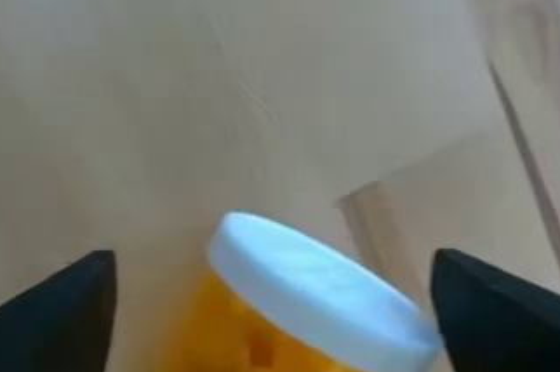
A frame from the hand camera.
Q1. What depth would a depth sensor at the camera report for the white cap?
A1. about 0.093 m

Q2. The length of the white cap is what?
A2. about 0.043 m

